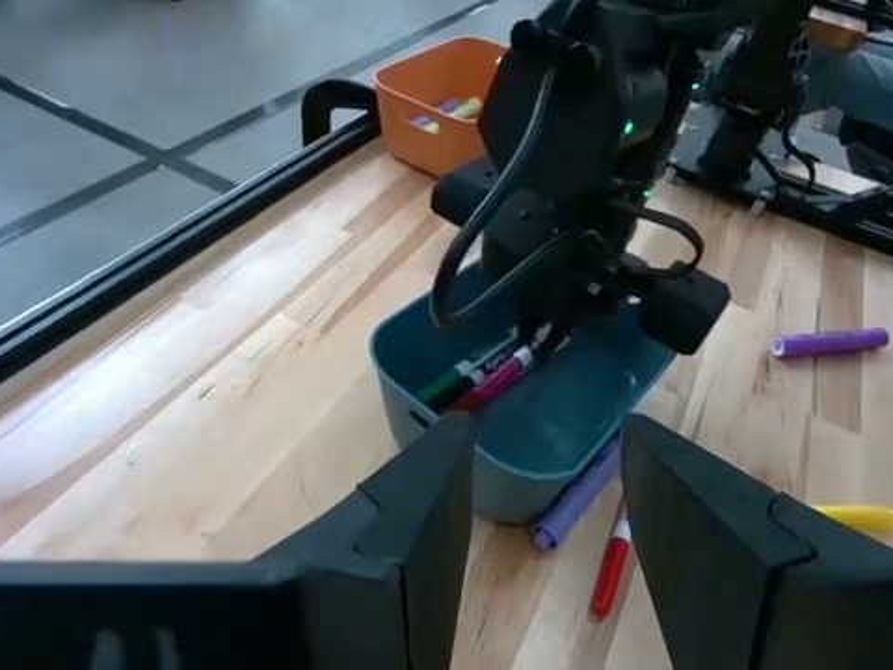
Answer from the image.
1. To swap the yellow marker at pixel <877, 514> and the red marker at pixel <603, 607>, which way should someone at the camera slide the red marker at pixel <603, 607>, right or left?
Right
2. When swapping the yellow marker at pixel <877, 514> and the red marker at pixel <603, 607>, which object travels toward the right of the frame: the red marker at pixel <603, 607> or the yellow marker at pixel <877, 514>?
The red marker
